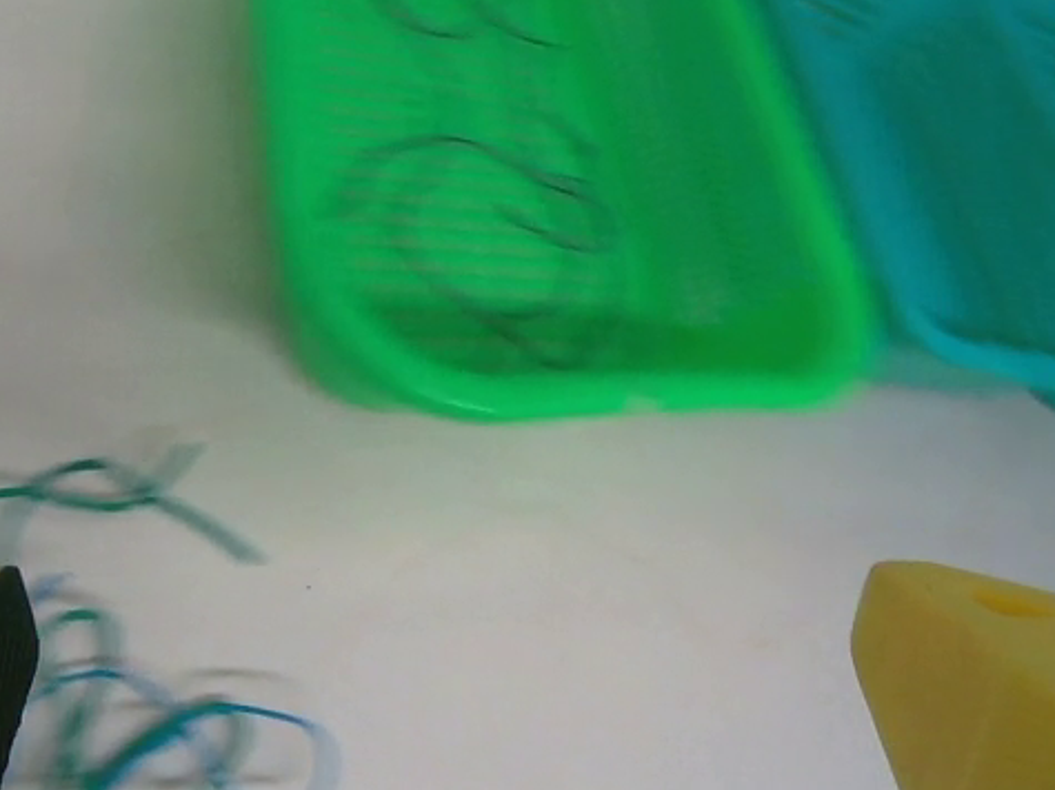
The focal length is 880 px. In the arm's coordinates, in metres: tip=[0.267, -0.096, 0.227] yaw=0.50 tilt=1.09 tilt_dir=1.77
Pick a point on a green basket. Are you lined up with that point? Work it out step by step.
Green basket: pixel (551, 200)
Where the gripper would land if lowered vertically: (93, 748)
Gap right in the image ≈ 0.176 m
Gap up in the image ≈ 0.251 m
Image right, in the arm's axes = (cos(yaw), sin(yaw)) = (cos(0.50), sin(0.50)) = (0.878, 0.479)
Image up, in the arm's axes = (-sin(yaw), cos(yaw)) = (-0.479, 0.878)
Move = gap right * image right + gap up * image up = 0.176 * (0.878, 0.479) + 0.251 * (-0.479, 0.878) = (0.034, 0.305) m
Goal = tip + move = (0.267, -0.096) + (0.034, 0.305) = (0.301, 0.209) m
Distance to move = sqrt(0.034^2 + 0.305^2) = 0.307 m
Lined up (within 0.02 m)? 0.307 >= 0.02, so no
